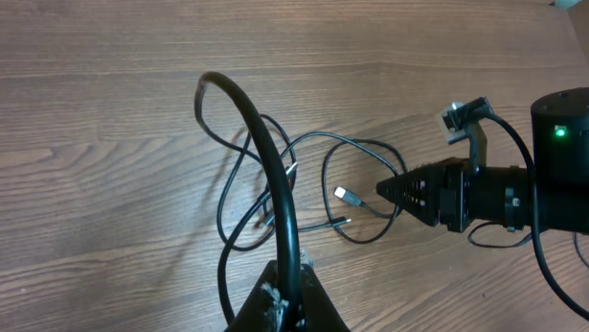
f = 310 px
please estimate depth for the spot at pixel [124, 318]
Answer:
33.5 centimetres
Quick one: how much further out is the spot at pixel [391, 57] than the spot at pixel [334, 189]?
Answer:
9.9 centimetres
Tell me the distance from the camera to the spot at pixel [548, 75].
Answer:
71.6 centimetres
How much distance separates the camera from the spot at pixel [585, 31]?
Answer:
78.9 centimetres
